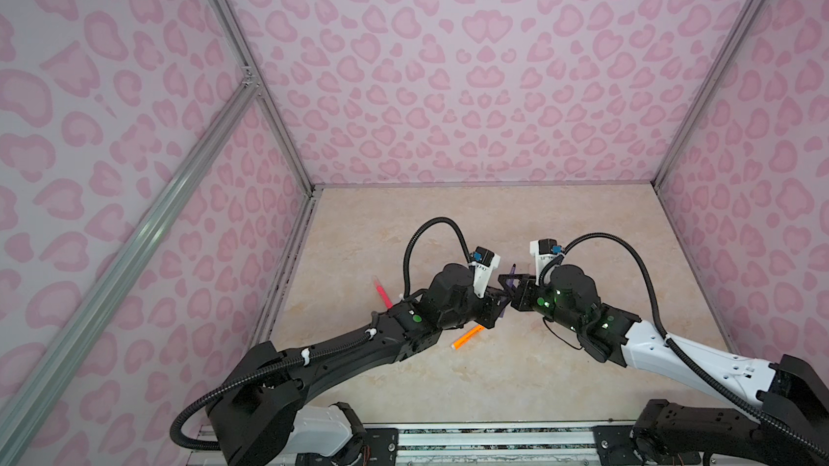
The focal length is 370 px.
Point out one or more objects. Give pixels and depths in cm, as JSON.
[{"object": "aluminium base rail", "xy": [421, 448], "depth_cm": 76.1}]
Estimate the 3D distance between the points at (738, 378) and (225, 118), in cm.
103.8
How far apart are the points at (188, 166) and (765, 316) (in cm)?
128.5
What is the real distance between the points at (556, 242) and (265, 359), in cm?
52.9
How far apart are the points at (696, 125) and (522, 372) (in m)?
0.845
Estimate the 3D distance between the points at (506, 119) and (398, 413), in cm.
81.3
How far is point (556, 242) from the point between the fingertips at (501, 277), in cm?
14.7
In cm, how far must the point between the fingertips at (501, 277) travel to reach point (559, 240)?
15.4
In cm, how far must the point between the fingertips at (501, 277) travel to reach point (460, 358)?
23.6
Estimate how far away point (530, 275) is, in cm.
72.2
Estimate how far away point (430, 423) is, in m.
0.794
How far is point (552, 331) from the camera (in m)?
0.696
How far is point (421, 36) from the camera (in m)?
0.902
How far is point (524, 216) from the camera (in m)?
1.150
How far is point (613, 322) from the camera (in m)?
0.602
